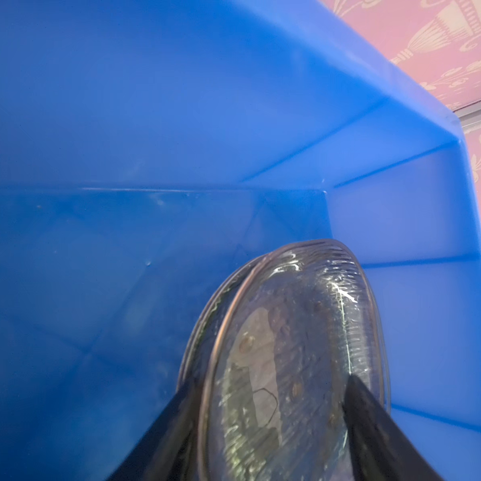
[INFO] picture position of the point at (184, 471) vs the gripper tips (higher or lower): lower
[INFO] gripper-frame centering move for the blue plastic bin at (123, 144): 4 cm to the left; 7 cm up
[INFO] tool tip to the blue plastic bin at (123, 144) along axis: 2 cm
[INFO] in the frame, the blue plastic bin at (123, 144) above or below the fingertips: above
